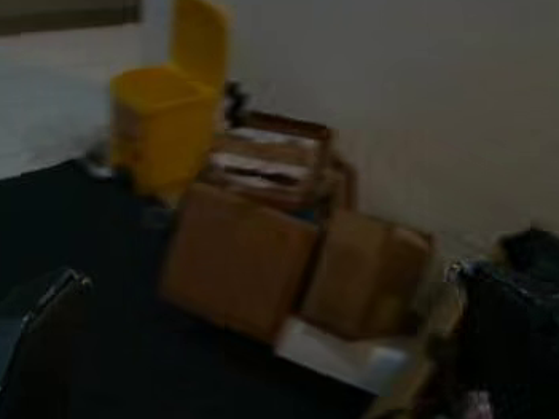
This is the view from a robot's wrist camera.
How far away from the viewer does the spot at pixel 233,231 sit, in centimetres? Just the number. 114.4
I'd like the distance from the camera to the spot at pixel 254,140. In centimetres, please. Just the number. 117.3
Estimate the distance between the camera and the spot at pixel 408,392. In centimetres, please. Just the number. 81.8
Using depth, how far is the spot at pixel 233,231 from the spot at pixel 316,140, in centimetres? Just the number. 24.1
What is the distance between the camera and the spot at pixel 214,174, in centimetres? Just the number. 115.2
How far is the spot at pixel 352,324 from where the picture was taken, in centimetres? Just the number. 108.8
